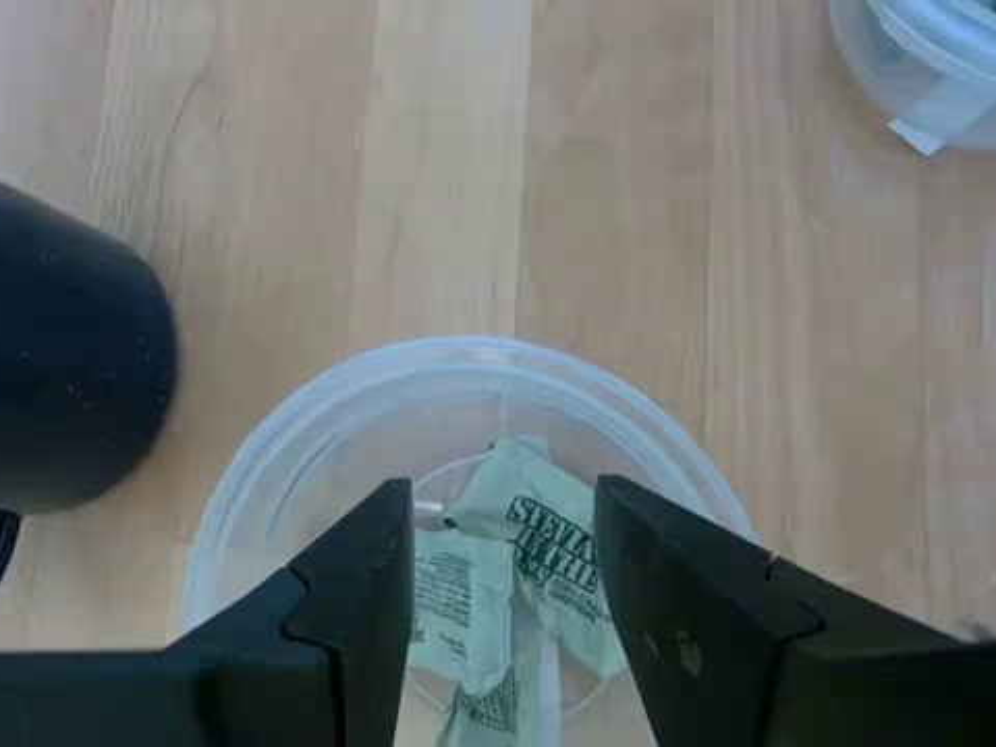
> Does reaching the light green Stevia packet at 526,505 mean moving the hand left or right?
right
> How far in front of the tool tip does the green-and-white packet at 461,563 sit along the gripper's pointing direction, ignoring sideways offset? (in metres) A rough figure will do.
0.03 metres
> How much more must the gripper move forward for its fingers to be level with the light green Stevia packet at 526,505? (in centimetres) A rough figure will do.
4 centimetres
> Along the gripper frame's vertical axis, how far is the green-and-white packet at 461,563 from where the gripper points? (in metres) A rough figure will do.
down by 0.04 metres
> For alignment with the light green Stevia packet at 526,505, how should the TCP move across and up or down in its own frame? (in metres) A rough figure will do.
right by 0.01 metres, down by 0.03 metres
